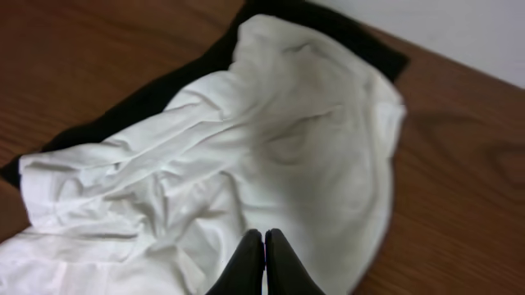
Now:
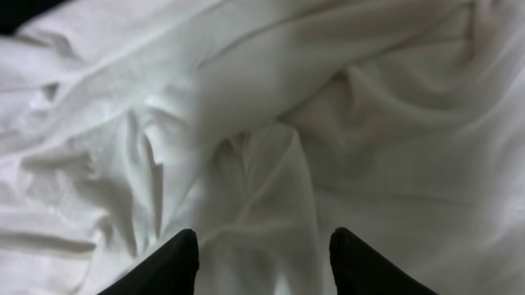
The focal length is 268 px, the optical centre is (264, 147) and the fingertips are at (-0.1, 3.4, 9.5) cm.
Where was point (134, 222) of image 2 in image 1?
[155, 222]
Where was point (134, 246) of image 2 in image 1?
[155, 234]
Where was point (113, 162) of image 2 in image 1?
[146, 195]
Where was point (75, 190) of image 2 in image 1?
[131, 207]
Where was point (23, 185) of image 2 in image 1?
[105, 208]
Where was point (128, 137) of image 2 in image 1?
[153, 184]
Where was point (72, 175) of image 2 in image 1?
[129, 201]
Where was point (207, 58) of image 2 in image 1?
[189, 148]
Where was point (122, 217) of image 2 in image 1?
[150, 219]
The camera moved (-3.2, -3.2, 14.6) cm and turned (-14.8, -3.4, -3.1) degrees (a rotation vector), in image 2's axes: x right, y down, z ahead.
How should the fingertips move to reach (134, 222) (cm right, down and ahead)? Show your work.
Same point in image 1: (155, 222)
Lens distortion: small
With the camera's turn undone = (155, 222) rotated by (14.8, 3.4, 3.1) degrees = (175, 145)
Parallax in y = 145 - 222 = -77 px
Pixels from centre = 145 - 147 = -2 px
Depth = (focal length * move down - pixels from centre * move ahead) / parallax = (268 * (-3.2) - (-2) * 14.6) / (-77) = (-857.6 - (-29.2)) / (-77) = -828.4 / (-77) = 10.8 cm
Right of the camera = (x - centre x) * depth / focal length = (134 - 264) * 10.8 / 268 = -5.2 cm
Down from the camera = (y - centre y) * depth / focal length = (222 - 147) * 10.8 / 268 = 3.0 cm
Offset = (right, down, depth) - fingertips = (-5.2, 3.0, 10.8) - (-0.1, 3.4, 9.5) = (-5.1, -0.4, 1.3) cm
Is that point where the fingertips would close? no
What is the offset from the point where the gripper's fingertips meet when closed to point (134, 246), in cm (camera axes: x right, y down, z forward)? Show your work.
Same point in image 1: (155, 234)
Lens distortion: small
With the camera's turn undone = (155, 234) rotated by (14.8, 3.4, 3.1) degrees = (175, 156)
Parallax in y = 156 - 246 = -90 px
Pixels from centre = 156 - 147 = 9 px
Depth = (focal length * move down - pixels from centre * move ahead) / parallax = (268 * (-3.2) - 9 * 14.6) / (-90) = (-857.6 - 131.4) / (-90) = -989 / (-90) = 11.0 cm
Right of the camera = (x - centre x) * depth / focal length = (134 - 264) * 11.0 / 268 = -5.3 cm
Down from the camera = (y - centre y) * depth / focal length = (246 - 147) * 11.0 / 268 = 4.1 cm
Offset = (right, down, depth) - fingertips = (-5.3, 4.1, 11.0) - (-0.1, 3.4, 9.5) = (-5.2, 0.7, 1.5) cm
Is that point where the fingertips would close? no
